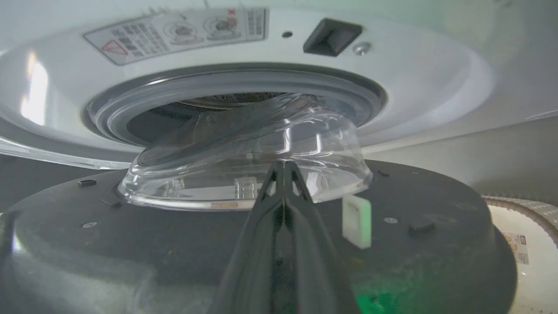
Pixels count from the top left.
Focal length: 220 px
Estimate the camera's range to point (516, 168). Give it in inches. About 14.7 in from the camera.
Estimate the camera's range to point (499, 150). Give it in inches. About 15.7 in from the camera.
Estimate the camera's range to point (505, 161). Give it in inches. About 15.4 in from the camera.
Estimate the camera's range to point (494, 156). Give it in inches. About 16.0 in from the camera.
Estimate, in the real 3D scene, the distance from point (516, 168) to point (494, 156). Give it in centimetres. 4.1 cm
